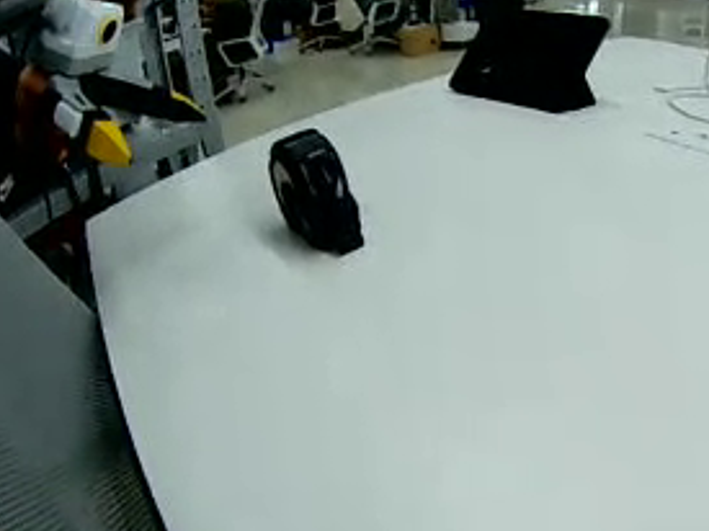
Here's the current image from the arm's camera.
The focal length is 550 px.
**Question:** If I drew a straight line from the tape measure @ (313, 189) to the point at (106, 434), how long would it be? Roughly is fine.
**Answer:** That's roughly 9 inches.

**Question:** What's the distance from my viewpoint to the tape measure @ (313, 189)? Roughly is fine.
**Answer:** About 17 inches from the camera.

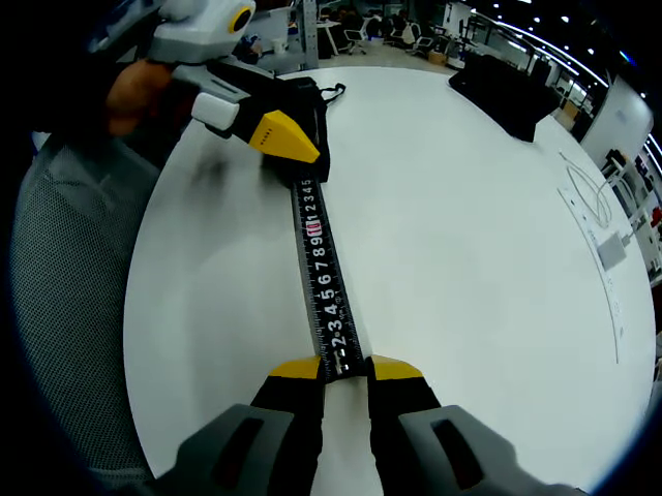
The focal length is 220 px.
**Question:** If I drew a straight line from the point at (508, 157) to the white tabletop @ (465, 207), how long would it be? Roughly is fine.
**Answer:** That's roughly 6 inches.

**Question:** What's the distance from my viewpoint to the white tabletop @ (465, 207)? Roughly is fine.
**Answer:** About 7 inches from the camera.

